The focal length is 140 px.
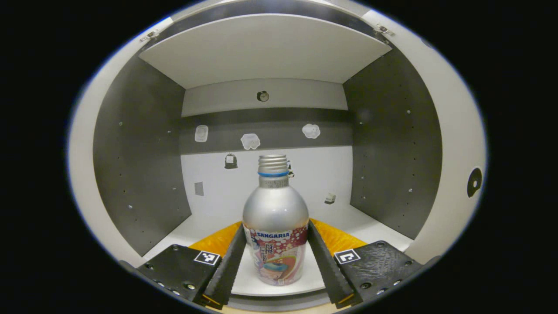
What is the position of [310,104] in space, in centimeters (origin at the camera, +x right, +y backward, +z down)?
(8.3, -33.0, -16.3)

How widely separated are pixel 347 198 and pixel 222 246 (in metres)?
0.369

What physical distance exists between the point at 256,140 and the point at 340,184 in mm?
259

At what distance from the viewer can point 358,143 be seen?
1.044 feet

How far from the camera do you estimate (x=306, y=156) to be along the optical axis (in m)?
0.338

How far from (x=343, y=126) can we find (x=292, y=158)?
0.571ft

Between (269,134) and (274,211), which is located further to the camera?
(269,134)

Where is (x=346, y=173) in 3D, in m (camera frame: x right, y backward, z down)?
(0.187, -0.353, 0.045)

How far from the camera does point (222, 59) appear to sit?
20.4 centimetres

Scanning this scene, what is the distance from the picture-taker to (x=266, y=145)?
327mm

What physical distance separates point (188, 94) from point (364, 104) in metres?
0.468

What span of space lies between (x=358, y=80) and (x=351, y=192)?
354 millimetres

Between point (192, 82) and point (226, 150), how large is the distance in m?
0.243

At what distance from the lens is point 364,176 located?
0.301 metres

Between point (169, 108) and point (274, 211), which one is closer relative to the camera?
point (274, 211)

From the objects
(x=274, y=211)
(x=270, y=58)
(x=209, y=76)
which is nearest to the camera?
(x=274, y=211)

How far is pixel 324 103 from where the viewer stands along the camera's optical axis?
33.5 cm

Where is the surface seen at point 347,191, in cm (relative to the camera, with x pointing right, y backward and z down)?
(19.5, -35.6, 10.3)

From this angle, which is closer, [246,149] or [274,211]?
[274,211]

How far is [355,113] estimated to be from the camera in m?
0.312

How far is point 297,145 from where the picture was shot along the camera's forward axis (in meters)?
0.334

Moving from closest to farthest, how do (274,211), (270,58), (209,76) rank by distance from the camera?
(274,211)
(270,58)
(209,76)

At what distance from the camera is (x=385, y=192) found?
0.223 metres
